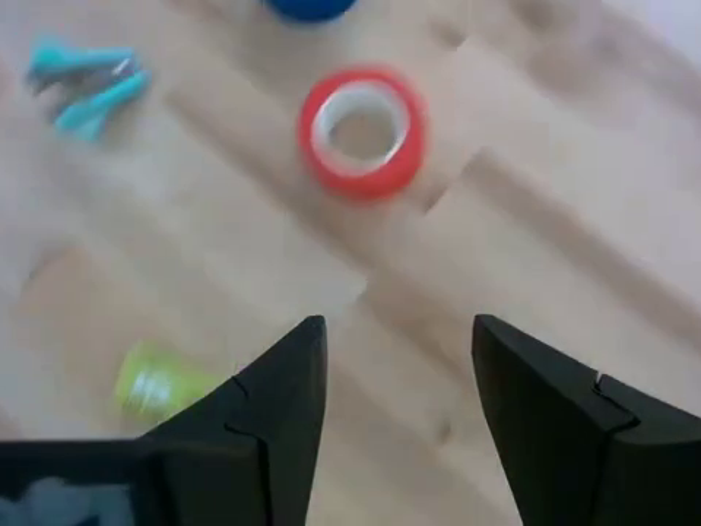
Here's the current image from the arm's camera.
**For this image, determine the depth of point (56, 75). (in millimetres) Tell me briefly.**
The z-distance from the camera to point (56, 75) is 270 millimetres.

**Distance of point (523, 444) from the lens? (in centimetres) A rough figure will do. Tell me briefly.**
From the viewpoint of this photo, point (523, 444) is 8 centimetres away.

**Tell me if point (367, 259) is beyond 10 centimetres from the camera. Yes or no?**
Yes

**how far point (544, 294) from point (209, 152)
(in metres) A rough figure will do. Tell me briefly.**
The distance separating point (544, 294) and point (209, 152) is roughly 0.19 metres.

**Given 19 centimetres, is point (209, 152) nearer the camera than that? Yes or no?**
No

